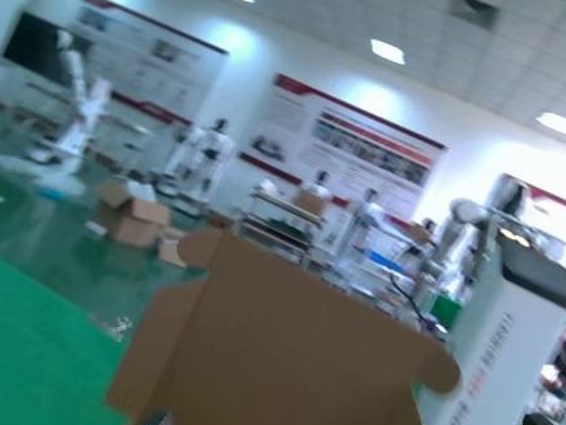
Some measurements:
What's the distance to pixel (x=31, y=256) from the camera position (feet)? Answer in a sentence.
That's 9.6 ft.
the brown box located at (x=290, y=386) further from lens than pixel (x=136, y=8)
No
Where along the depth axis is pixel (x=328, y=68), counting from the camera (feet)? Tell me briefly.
Depth: 21.0 ft.
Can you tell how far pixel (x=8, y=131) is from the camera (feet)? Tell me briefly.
18.5 ft, roughly.
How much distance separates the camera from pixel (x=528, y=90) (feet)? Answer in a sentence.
Pixel (x=528, y=90) sits about 17.6 ft away.
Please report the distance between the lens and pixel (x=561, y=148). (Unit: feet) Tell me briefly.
19.7 ft or so.
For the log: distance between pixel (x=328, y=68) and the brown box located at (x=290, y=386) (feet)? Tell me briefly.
20.6 ft
